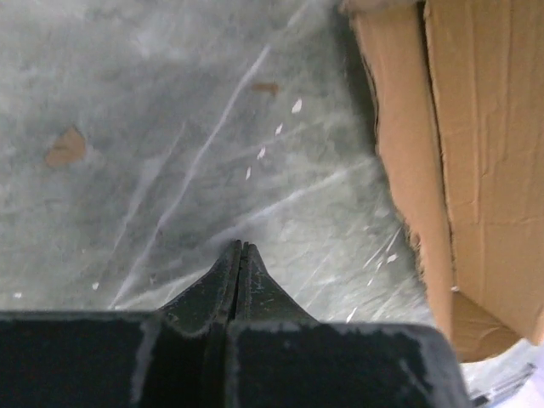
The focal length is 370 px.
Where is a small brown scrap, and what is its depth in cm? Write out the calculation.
Pixel: (66, 146)
Edge pixels: (49, 166), (83, 136)
Apparent span = sqrt((83 - 49)**2 + (166 - 136)**2) = 45 px
True span ~ 1.3 cm
Distance = focal length * true span / apparent span = 370 * 1.3 / 45 = 10.7 cm
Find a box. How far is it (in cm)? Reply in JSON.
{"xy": [494, 170], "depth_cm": 15.8}
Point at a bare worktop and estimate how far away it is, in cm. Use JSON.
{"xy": [154, 85], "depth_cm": 10.5}
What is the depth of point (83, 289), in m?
0.13
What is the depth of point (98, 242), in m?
0.12
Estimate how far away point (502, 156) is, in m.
0.15
